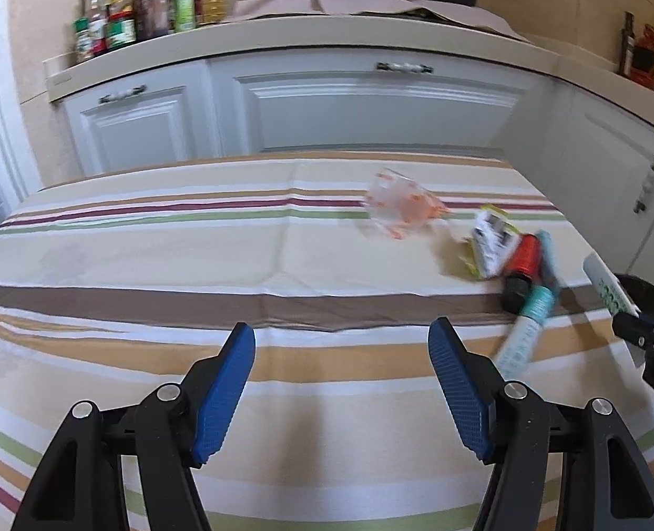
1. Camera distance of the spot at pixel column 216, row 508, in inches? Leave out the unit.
4.3
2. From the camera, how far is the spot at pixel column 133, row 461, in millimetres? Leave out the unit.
121
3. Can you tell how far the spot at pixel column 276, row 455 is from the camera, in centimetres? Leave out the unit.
13.2
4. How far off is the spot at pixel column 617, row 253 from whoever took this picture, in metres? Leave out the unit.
0.463
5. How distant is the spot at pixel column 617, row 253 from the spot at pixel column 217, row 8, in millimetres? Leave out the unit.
1165
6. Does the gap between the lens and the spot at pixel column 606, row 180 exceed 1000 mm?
No.
